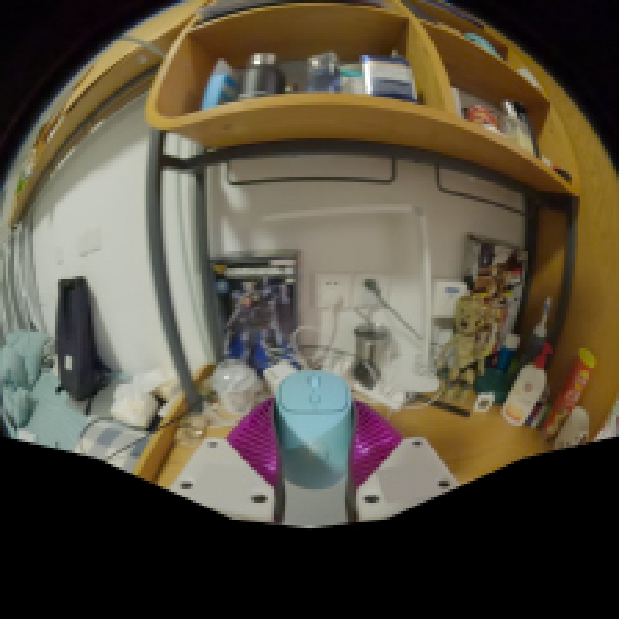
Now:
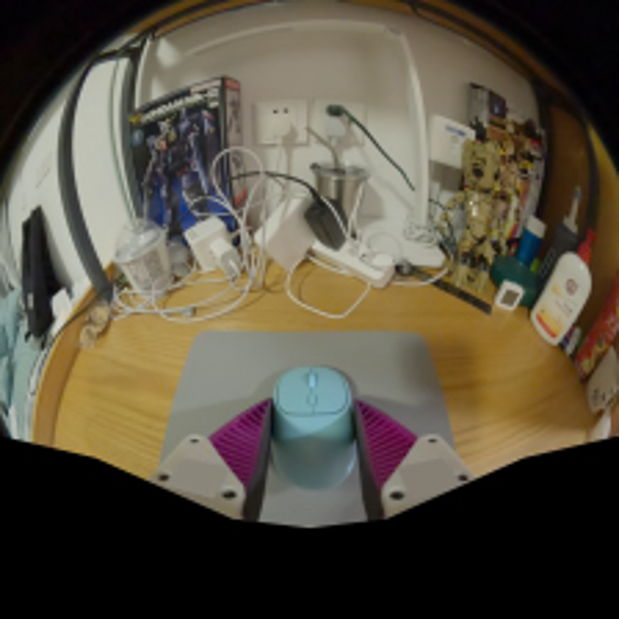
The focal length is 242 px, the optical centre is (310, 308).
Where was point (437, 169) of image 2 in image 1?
[438, 321]
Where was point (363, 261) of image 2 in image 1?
[387, 397]
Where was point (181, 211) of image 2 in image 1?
[257, 352]
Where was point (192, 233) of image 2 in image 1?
[270, 372]
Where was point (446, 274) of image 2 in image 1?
[440, 396]
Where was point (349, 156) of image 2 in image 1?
[378, 317]
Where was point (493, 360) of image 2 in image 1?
[467, 446]
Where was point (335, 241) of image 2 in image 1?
[370, 385]
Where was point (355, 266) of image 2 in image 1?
[381, 400]
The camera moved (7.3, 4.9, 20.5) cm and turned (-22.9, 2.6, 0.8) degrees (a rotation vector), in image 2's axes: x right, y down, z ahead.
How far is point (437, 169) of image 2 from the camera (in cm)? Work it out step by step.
Match in image 1: (438, 321)
Lens distortion: too large to triangulate
Depth ≈ 35.0 cm
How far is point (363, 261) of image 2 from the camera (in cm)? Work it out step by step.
Match in image 1: (387, 397)
Lens distortion: too large to triangulate
Depth ≈ 30.8 cm
